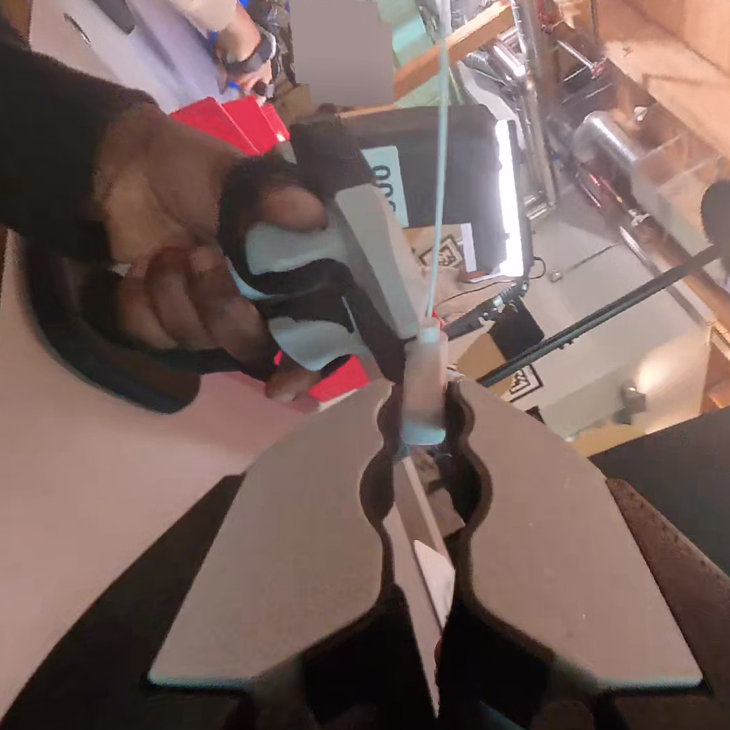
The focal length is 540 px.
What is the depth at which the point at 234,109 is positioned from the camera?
0.89m

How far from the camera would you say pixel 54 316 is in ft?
1.09

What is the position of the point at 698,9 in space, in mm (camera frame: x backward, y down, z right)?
(-3900, -2487, 2421)

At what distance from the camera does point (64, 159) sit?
0.24 meters

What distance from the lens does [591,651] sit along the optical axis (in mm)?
60

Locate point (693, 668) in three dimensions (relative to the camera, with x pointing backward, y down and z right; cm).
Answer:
(-5.7, 3.6, 4.0)

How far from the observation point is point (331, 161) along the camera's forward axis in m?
0.19

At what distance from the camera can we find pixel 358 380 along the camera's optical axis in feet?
2.23

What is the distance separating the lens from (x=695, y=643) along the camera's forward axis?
60 millimetres

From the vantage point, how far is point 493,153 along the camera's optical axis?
0.26 meters

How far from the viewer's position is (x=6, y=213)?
0.25m
